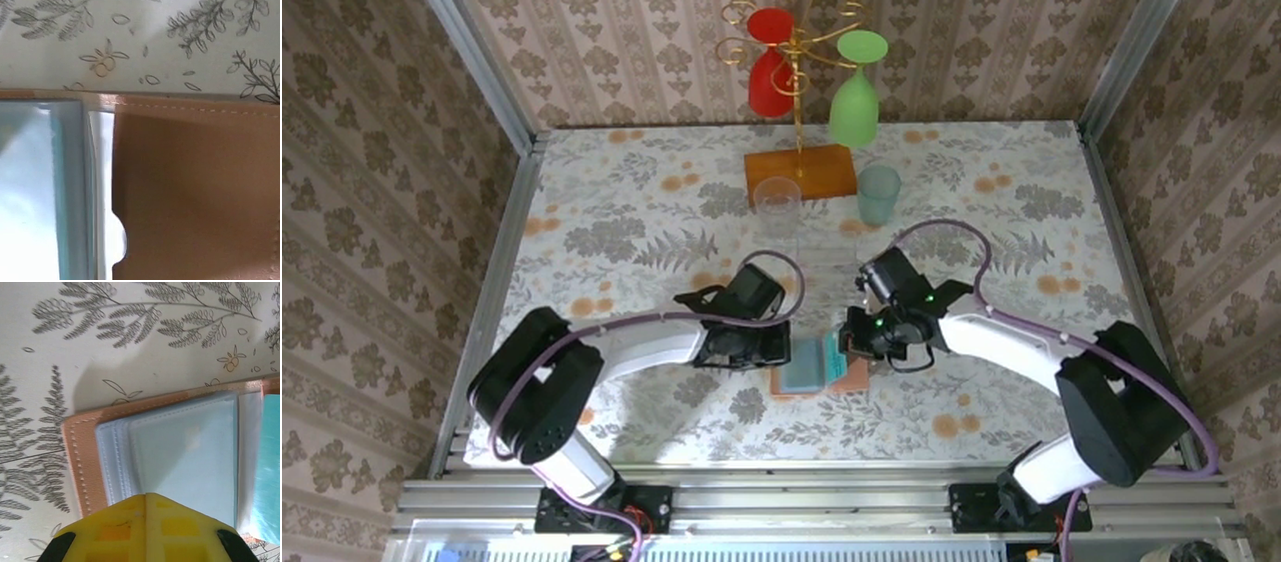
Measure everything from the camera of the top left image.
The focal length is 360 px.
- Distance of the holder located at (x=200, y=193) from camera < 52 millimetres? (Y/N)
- N.
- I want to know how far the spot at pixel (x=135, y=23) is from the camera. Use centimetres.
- 12.6 centimetres.
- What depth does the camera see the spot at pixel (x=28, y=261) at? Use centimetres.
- 15.1 centimetres.
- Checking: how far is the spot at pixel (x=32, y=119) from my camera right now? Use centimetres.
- 13.4 centimetres.
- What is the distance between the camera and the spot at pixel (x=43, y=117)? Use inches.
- 5.2 inches.
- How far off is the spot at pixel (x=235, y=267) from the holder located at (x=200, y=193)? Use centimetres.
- 2.6 centimetres.
